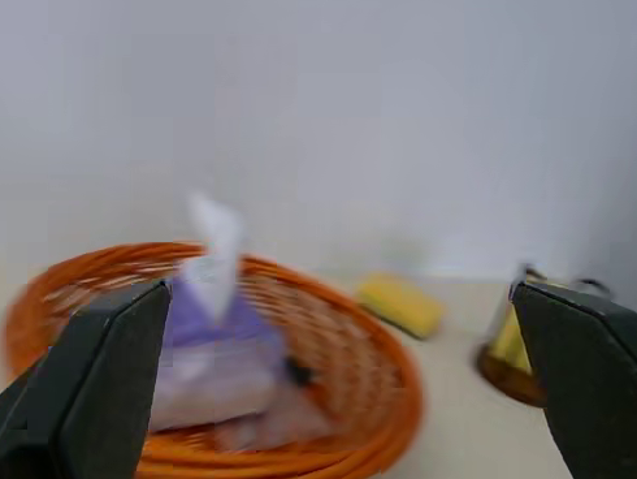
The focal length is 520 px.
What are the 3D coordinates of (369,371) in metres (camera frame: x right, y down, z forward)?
(0.040, 0.102, 0.396)

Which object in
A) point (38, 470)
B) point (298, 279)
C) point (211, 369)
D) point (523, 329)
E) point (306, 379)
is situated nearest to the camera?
point (38, 470)

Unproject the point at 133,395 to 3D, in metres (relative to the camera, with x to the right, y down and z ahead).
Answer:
(-0.029, 0.024, 0.079)

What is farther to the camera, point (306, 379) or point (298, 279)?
point (298, 279)

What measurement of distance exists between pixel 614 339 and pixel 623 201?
96.9cm

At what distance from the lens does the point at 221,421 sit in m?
0.332

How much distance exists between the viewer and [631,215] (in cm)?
93.0

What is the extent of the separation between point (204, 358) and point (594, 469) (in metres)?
0.269

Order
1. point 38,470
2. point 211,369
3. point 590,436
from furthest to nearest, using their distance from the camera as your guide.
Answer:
point 211,369, point 590,436, point 38,470

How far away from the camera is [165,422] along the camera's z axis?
0.315 metres

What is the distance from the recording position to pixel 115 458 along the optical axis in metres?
0.071

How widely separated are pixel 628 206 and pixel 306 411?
2.636 ft

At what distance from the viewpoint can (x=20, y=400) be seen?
0.199 ft

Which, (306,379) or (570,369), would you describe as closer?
(570,369)

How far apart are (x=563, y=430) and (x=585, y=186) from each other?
88.0 centimetres

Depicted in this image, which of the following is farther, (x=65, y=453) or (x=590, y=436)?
(x=590, y=436)

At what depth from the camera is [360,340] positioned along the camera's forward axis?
1.402ft

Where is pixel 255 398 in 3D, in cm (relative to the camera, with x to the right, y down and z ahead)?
(-4.2, 10.8, 34.3)

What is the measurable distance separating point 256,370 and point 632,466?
0.289 m

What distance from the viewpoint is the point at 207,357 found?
0.319 metres

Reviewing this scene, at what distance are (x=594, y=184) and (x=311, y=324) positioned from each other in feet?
2.130

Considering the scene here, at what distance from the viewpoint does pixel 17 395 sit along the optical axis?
62 mm

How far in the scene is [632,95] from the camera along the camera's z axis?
0.847m
